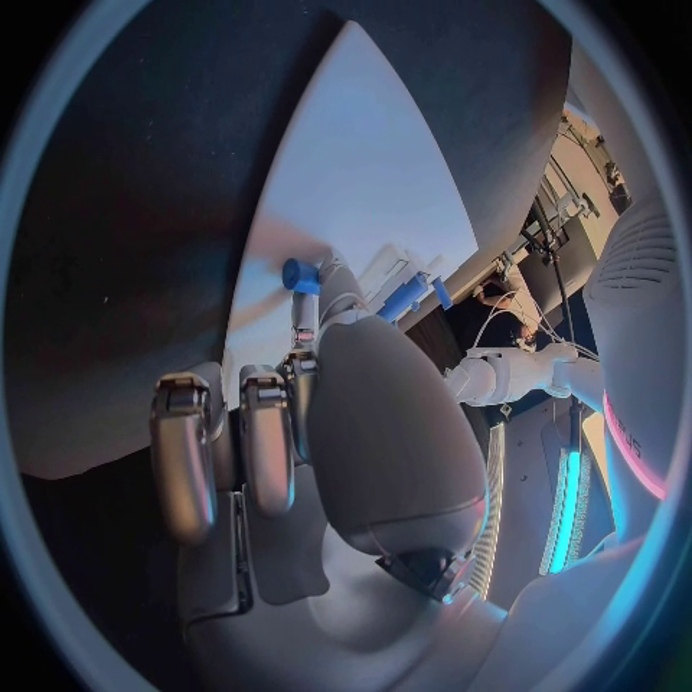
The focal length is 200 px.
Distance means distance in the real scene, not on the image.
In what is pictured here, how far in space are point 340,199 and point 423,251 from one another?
0.428ft

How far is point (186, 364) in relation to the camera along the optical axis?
0.407 feet

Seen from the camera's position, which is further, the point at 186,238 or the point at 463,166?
the point at 463,166

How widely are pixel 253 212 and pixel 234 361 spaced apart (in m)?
0.123

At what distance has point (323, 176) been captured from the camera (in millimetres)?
73

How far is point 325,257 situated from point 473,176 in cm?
13.5

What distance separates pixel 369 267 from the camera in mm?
158

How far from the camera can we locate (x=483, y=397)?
1.107ft

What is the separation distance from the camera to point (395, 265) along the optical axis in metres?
0.148

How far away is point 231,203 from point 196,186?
0.016 metres

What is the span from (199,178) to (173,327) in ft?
0.253

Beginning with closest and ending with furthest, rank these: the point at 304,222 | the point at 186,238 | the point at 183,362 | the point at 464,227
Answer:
the point at 186,238 < the point at 304,222 < the point at 183,362 < the point at 464,227

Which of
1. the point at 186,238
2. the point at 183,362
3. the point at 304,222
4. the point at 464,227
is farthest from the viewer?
the point at 464,227

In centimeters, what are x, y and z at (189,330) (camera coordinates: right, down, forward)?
(-9.6, -0.8, 10.2)

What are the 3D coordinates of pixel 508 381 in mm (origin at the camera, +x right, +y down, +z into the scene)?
(371, 63, 334)

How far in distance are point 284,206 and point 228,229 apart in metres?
0.026

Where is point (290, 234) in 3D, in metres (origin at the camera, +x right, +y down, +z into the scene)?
(-0.025, -0.045, 0.090)

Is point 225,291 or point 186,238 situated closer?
point 186,238

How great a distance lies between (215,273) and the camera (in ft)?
0.278

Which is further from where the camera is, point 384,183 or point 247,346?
point 247,346

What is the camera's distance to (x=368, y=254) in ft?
0.462

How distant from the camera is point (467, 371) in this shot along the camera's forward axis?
0.351 meters

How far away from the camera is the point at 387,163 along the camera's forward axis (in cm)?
7.9
